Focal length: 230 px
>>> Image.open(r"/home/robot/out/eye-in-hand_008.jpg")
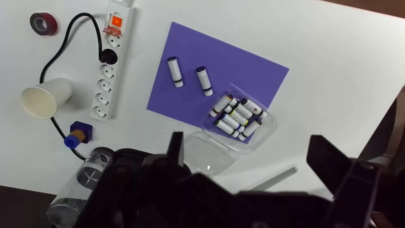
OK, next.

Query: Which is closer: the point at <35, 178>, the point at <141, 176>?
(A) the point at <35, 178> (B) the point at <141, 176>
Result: B
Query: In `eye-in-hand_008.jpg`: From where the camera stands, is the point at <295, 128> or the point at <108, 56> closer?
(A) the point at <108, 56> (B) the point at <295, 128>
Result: A
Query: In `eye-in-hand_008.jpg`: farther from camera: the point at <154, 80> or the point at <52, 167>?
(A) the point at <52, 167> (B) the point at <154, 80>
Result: A
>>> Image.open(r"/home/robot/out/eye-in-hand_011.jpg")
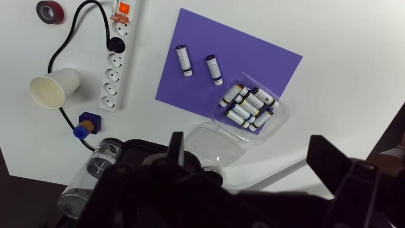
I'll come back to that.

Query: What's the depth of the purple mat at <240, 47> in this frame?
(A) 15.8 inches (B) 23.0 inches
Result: B
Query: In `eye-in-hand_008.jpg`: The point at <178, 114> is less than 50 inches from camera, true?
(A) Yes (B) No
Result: A
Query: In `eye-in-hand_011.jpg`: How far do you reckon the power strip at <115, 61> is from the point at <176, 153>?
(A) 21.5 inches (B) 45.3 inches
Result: A
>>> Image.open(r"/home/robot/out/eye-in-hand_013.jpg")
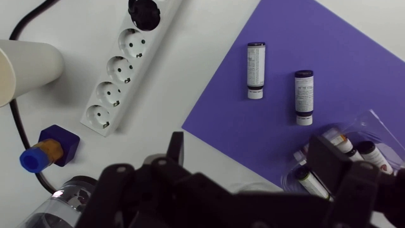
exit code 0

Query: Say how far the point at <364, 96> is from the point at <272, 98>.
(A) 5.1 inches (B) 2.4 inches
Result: A
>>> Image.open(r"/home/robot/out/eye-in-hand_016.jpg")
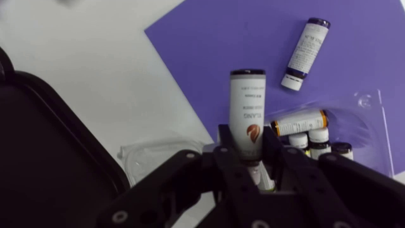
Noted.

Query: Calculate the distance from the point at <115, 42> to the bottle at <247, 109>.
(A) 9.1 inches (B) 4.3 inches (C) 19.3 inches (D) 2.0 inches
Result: A
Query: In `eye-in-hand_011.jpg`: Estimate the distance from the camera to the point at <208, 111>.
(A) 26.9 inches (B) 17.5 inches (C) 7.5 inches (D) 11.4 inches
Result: A
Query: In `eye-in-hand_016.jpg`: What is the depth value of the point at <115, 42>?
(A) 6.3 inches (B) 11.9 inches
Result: B
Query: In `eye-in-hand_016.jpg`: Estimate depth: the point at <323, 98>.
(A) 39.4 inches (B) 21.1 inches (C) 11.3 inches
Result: C
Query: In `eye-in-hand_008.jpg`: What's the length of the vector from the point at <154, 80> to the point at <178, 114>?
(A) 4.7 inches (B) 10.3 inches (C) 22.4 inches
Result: A
